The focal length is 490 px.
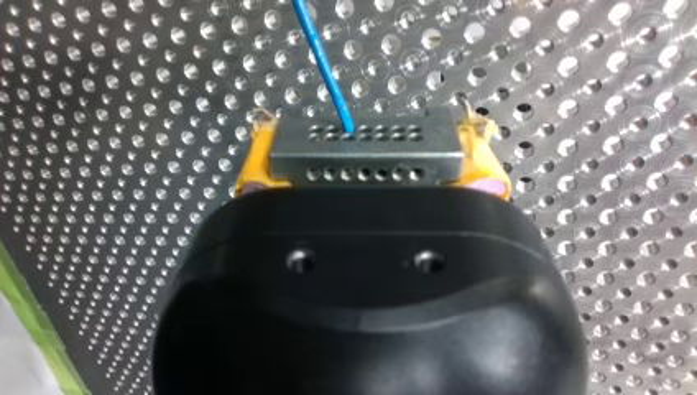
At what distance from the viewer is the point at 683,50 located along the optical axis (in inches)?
8.15

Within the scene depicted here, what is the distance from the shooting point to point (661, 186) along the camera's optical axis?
0.786ft

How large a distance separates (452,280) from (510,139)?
192 millimetres

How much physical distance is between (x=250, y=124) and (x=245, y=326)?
0.235 metres

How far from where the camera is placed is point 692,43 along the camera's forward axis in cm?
20.5

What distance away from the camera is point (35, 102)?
340 mm

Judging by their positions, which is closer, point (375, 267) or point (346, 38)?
point (375, 267)

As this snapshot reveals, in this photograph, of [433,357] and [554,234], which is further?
[554,234]

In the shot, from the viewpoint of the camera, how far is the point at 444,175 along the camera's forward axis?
4.65 inches

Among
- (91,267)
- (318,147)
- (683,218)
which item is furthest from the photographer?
(91,267)

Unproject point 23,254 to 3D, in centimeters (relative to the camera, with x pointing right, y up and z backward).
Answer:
(-29.0, -4.6, -44.3)

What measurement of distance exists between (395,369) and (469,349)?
0.037 feet

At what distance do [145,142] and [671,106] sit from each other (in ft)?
0.977

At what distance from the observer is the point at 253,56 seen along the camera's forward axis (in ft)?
0.889

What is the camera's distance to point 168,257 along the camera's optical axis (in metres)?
0.383

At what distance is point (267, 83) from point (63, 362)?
435mm

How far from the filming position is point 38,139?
0.358 metres

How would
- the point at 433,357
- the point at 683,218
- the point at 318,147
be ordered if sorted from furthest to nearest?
the point at 683,218 > the point at 318,147 > the point at 433,357

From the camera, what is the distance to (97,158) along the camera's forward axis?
1.146 feet

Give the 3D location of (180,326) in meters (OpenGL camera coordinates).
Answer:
(-0.026, -0.019, -0.077)

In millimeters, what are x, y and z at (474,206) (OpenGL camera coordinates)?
(23, -1, -91)

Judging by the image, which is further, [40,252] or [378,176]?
[40,252]
